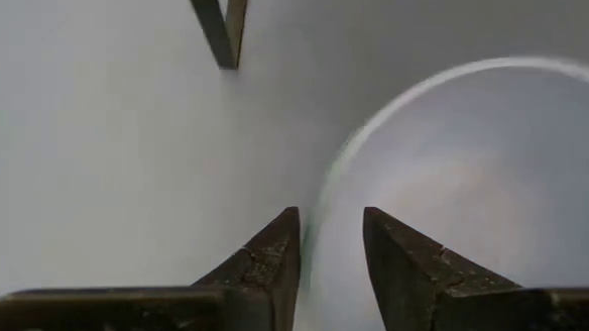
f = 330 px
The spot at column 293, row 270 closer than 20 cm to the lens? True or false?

True

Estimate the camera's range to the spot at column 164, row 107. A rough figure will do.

Approx. 20 cm

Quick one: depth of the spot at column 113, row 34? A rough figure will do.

Approx. 20 cm

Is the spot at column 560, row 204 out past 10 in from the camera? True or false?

False

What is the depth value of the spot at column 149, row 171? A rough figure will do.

Approx. 19 cm

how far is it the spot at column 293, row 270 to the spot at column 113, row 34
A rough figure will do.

Approx. 19 cm

